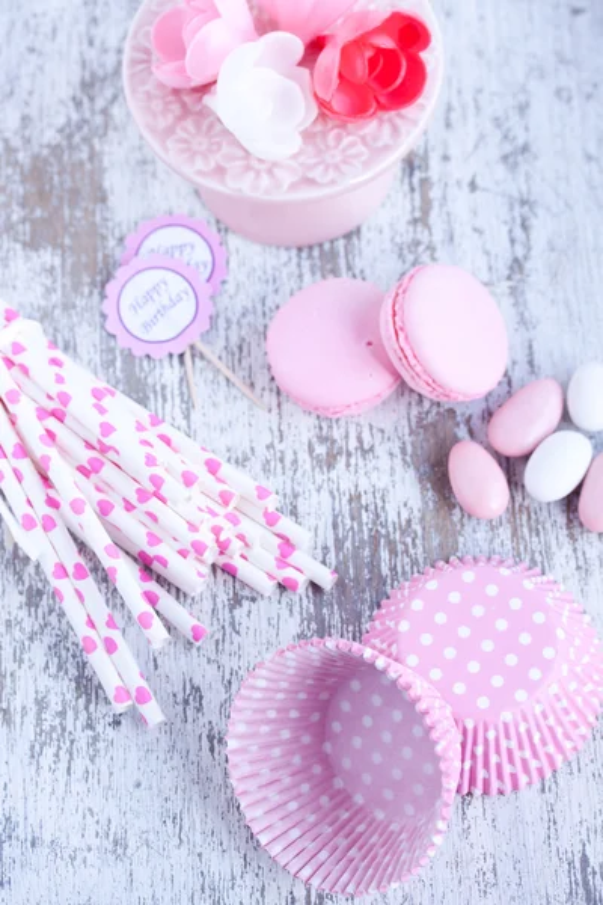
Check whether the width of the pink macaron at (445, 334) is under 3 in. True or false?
true
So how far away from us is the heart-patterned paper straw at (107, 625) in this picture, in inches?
Roughly 19.3 in.
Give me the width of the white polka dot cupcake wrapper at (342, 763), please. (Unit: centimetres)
That'd be about 7.3 cm.
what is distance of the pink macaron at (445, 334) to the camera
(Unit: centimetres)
It's roughly 49.4 cm from the lens.
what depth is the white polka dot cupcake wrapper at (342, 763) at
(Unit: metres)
0.482 m, roughly.
